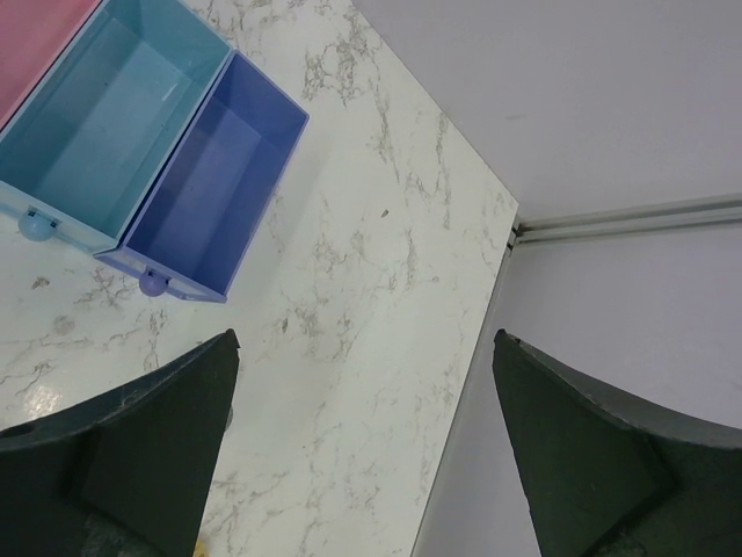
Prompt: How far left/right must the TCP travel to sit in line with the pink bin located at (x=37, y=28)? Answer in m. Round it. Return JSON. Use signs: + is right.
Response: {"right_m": -0.22}

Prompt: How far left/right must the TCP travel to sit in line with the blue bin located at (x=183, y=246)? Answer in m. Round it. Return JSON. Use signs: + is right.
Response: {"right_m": -0.15}

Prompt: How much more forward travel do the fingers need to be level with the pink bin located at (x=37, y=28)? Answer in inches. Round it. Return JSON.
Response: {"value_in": 10}

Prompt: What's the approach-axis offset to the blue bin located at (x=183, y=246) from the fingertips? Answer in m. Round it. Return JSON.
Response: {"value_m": 0.18}

